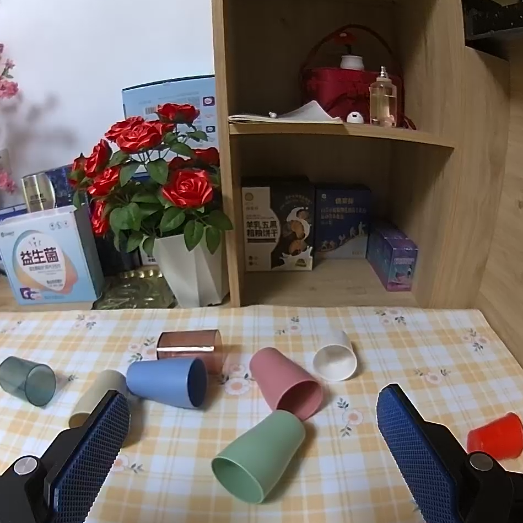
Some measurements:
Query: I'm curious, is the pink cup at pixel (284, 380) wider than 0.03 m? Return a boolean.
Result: True
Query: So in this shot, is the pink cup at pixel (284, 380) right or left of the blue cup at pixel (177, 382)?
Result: Right
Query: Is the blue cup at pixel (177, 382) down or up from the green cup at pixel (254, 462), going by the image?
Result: Up
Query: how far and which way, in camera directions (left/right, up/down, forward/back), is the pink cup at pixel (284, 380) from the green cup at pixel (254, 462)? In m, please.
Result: Right by 0.040 m, then up by 0.063 m, then forward by 0.107 m
